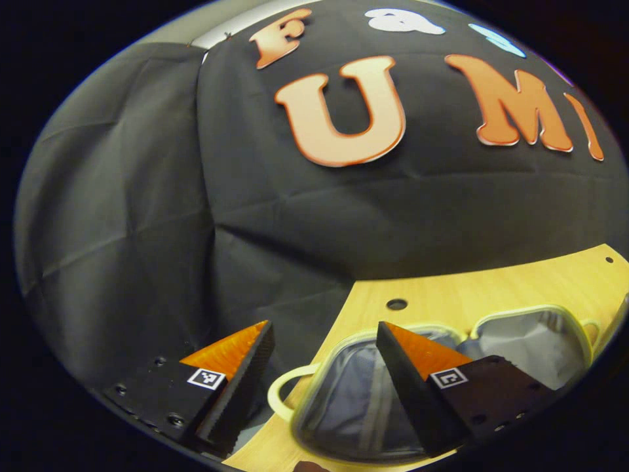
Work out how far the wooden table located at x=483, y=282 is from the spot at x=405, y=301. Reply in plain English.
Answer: The wooden table located at x=483, y=282 and the spot at x=405, y=301 sit about 245 millimetres from each other.
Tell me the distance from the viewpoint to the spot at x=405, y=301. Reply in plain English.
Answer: The camera depth at the spot at x=405, y=301 is 467 millimetres.
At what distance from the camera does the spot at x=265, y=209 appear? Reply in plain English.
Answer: The spot at x=265, y=209 has a depth from the camera of 625 millimetres.
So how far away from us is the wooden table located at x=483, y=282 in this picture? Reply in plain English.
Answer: The depth of the wooden table located at x=483, y=282 is 426 millimetres.
